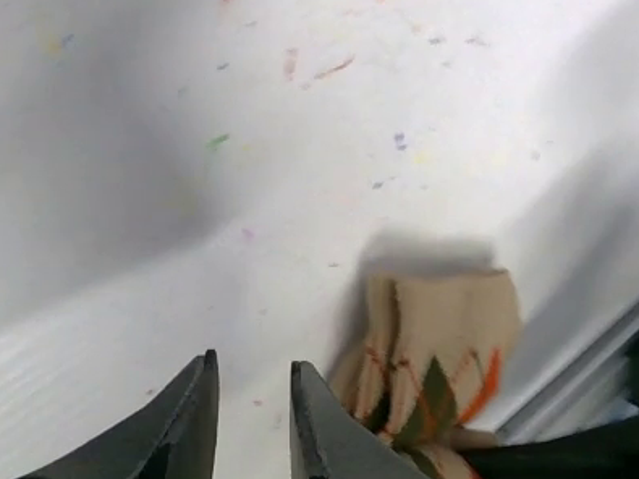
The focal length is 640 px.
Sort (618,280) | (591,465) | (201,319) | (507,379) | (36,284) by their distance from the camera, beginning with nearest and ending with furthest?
(36,284), (201,319), (591,465), (507,379), (618,280)

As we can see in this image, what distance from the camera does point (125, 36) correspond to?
0.15 metres

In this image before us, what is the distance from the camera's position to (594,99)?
27.5 centimetres

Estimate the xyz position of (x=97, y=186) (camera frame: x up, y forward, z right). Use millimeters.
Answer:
(14, 163, -58)

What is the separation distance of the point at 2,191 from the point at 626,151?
26.8 centimetres

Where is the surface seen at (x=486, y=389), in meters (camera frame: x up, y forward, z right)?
(-0.060, 0.253, 0.066)

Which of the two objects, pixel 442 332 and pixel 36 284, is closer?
pixel 36 284

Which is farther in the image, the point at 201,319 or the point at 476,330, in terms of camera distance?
the point at 476,330

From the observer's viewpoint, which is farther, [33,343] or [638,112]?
[638,112]

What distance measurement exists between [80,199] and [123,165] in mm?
14

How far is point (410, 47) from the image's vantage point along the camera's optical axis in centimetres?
20.9

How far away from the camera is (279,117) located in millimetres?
189

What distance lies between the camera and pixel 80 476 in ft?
0.24

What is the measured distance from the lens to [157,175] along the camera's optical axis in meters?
0.17

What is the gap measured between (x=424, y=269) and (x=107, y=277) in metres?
0.13

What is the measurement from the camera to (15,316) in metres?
0.16

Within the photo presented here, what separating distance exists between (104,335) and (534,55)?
18.2 cm

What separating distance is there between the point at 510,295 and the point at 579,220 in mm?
70

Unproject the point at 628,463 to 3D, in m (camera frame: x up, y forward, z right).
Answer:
(-0.081, 0.227, 0.111)

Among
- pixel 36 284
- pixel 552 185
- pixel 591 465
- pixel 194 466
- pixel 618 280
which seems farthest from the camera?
pixel 618 280

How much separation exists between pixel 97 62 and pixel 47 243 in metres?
0.05

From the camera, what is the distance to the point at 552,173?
0.907 ft

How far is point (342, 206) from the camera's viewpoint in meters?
0.21
